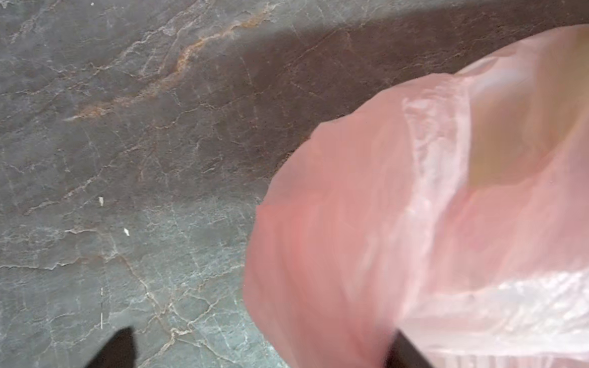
So how far away from us is the point at <428, 49> in this picture? Round it. Say it as you would aloud. Twenty-six centimetres
How far from the camera would you say the point at <171, 110> is? Round it. Say it as you would aloud. Twenty-four centimetres
Checking: how far is the point at <171, 110> from the point at <196, 121>? Round it. Say it as you would aloud. Two centimetres
